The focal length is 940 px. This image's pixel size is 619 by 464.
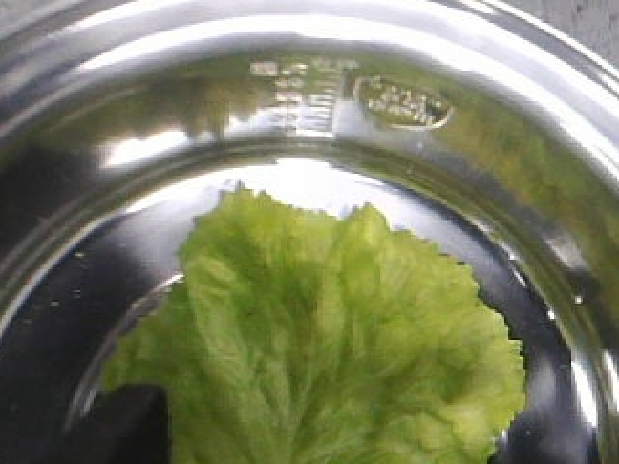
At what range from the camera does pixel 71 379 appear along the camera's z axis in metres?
0.28

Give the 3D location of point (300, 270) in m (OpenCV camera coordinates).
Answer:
(-0.002, 0.011, 0.266)

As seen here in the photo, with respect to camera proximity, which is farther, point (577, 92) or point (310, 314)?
point (310, 314)

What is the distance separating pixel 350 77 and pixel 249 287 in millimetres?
64

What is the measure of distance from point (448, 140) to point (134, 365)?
4.25 inches

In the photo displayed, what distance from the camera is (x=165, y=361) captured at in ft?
0.88

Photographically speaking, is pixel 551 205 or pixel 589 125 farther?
pixel 551 205

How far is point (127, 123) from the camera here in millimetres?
250

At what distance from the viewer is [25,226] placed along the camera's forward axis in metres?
0.26

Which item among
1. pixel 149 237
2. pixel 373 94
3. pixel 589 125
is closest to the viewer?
pixel 589 125

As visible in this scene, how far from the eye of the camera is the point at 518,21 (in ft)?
0.78

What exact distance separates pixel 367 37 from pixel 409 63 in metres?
0.01

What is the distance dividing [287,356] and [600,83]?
10.9 centimetres

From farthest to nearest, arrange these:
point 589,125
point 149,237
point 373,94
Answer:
point 149,237 > point 373,94 > point 589,125

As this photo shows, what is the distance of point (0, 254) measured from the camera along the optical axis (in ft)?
0.83

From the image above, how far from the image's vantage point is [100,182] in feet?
0.86

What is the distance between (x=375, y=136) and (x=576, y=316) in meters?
0.08

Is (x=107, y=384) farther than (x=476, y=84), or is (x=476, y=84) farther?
(x=107, y=384)

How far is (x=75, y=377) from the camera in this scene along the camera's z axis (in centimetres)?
27.8

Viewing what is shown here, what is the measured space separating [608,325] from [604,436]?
0.122 ft

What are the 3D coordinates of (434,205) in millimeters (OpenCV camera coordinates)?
(38, -8, 289)

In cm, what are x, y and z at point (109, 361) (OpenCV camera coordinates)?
(-5.6, 3.7, 27.6)

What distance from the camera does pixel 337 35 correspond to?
0.24m
